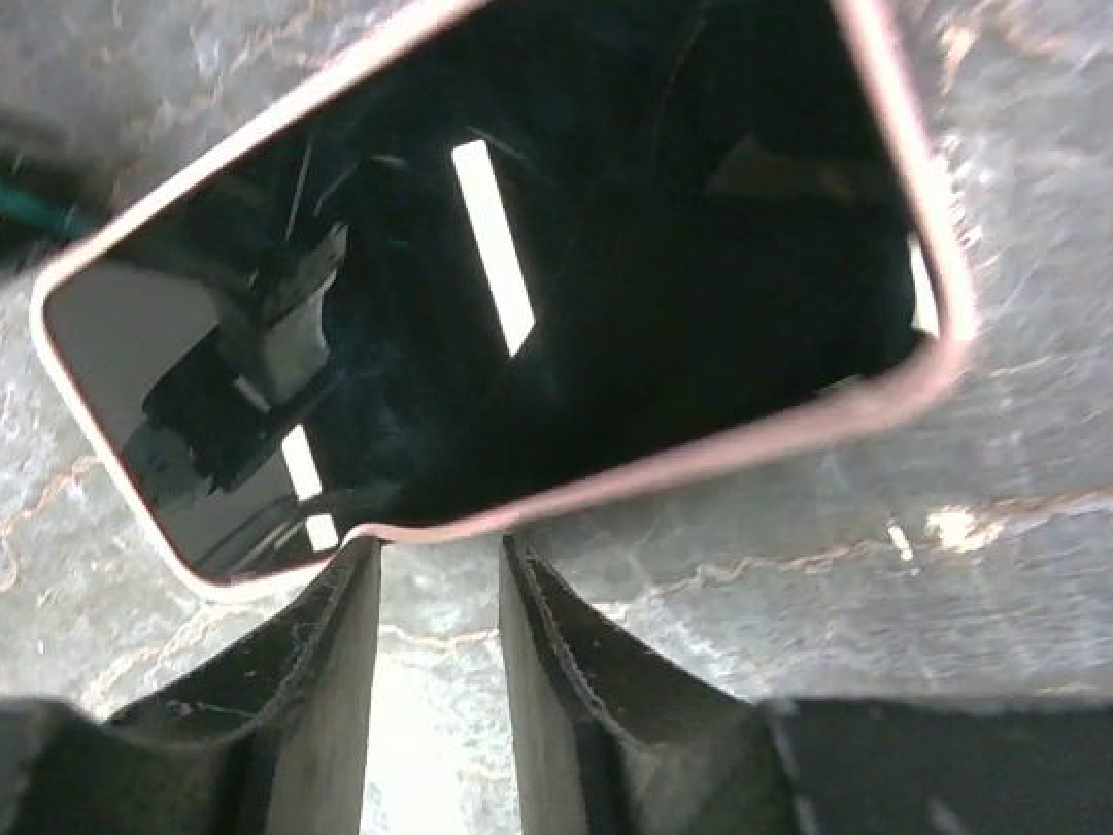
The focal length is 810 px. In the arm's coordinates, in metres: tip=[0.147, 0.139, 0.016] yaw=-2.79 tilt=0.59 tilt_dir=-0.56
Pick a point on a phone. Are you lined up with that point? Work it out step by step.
Phone: at (606, 238)
Where the gripper would land: (448, 542)
Offset right in the image ≈ 0.026 m
Offset up in the image ≈ 0.057 m
Image right, in the arm's axes = (cos(yaw), sin(yaw)) = (cos(-2.79), sin(-2.79)) = (-0.939, -0.344)
Image up, in the arm's axes = (-sin(yaw), cos(yaw)) = (0.344, -0.939)
Move = offset right × image right + offset up × image up = 0.026 × (-0.939, -0.344) + 0.057 × (0.344, -0.939) = (-0.005, -0.062) m
Goal = tip + move = (0.147, 0.139) + (-0.005, -0.062) = (0.142, 0.077) m
Distance to move = √((-0.005)² + (-0.062)²) = 0.062 m
Lined up (within 0.02 m)? 0.062 ≥ 0.02, so no
